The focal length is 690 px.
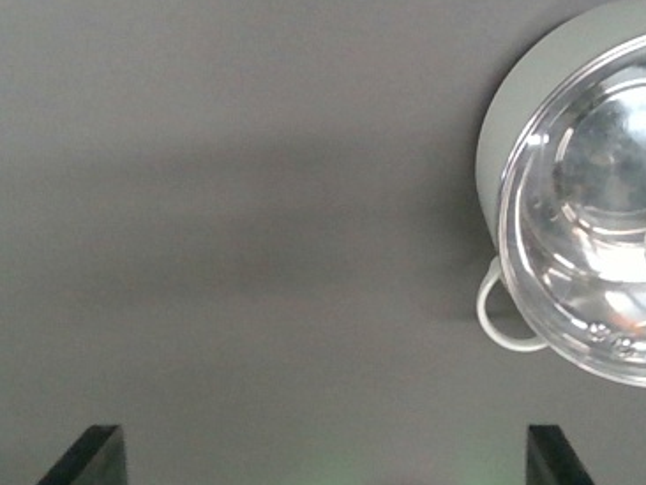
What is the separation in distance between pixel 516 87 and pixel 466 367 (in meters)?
0.29

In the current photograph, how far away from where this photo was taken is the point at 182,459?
2.422ft

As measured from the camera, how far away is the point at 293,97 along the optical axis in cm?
55.6

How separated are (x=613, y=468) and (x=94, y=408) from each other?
0.53 metres

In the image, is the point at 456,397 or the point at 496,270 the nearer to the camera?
the point at 496,270

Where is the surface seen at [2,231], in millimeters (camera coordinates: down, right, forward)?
(-10, -294, 642)

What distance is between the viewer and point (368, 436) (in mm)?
699

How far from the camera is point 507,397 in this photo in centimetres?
66.0

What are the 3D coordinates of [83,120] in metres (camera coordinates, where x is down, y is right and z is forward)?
(-0.104, -0.203, 0.586)

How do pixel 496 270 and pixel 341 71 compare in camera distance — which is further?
pixel 341 71

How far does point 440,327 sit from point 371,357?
0.07 metres

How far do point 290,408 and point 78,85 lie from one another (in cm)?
36.3

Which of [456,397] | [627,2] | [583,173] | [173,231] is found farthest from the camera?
[456,397]

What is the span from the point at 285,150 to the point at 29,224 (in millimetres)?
251

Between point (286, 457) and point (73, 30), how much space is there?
0.46 m

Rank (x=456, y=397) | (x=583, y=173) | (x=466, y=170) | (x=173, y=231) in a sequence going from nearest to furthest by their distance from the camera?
(x=583, y=173)
(x=466, y=170)
(x=173, y=231)
(x=456, y=397)

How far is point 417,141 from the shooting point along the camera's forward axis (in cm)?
56.0

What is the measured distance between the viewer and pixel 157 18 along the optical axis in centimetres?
54.1

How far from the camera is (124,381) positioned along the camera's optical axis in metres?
0.70

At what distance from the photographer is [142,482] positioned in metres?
0.76

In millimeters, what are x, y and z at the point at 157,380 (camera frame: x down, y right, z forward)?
(136, -163, 696)

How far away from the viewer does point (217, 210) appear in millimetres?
608

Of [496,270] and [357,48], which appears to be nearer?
[496,270]
